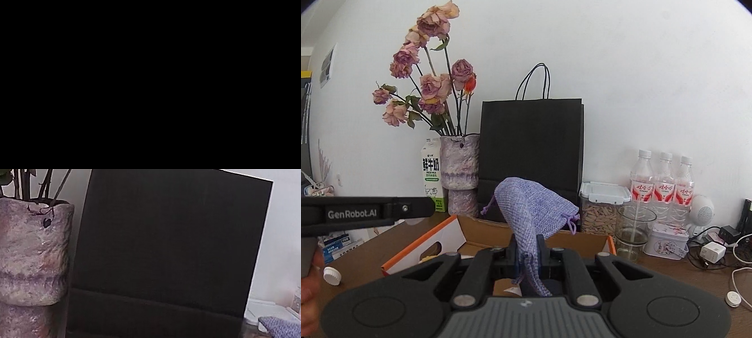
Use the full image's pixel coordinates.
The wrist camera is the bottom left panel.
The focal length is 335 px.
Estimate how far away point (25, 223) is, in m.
0.400
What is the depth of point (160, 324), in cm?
48.0
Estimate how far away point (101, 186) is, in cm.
42.5
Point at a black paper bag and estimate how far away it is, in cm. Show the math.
Position in the image: (167, 277)
Edge pixels: (75, 250), (250, 285)
Apparent size = √((250 − 75)² + (285 − 250)²) = 178 px
True size ≈ 25.1 cm
Depth = focal length × true size ÷ apparent size = 335 × 25.1 ÷ 178 = 47.2 cm
